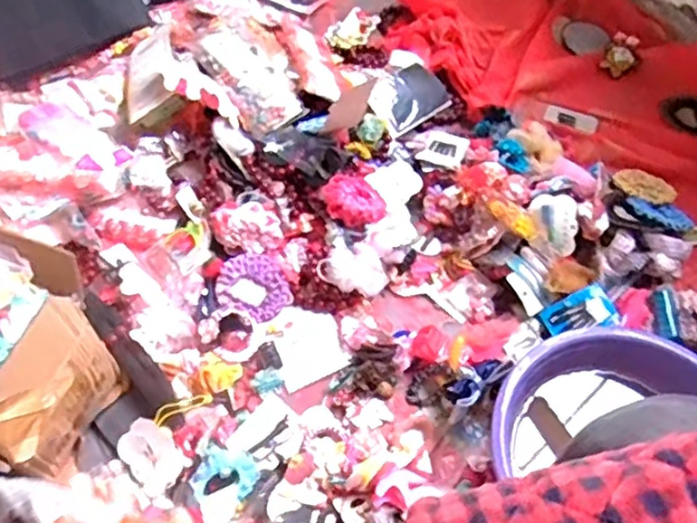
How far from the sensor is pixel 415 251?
935 mm

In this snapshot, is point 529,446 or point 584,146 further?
point 529,446

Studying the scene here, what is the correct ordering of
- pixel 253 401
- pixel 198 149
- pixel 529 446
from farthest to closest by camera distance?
pixel 529 446 → pixel 198 149 → pixel 253 401

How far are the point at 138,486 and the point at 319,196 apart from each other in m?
0.451

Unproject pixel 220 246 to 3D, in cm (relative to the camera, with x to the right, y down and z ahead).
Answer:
(-18.2, -2.1, 92.3)

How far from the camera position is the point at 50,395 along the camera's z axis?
0.617 m

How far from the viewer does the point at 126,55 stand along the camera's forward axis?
111.5cm

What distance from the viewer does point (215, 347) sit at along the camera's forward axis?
827mm

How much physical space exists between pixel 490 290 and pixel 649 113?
1.863ft

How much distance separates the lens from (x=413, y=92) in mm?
1130

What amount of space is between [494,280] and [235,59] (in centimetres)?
54.2

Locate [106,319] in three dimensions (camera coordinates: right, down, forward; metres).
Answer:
(-0.310, 0.075, 0.829)

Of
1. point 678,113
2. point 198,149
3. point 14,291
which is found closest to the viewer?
point 14,291

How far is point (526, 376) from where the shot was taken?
2.514 ft

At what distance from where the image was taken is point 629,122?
1.173 m

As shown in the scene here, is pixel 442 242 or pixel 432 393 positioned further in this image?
pixel 442 242

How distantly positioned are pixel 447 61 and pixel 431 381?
24.22 inches

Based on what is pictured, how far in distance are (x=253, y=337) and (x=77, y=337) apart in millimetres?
249

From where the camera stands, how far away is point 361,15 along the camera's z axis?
4.154ft

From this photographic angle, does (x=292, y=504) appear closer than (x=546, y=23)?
Yes

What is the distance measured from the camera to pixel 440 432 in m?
0.802

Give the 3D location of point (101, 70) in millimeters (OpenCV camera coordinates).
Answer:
(-422, -328, 1110)

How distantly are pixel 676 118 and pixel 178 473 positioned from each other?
3.304 feet
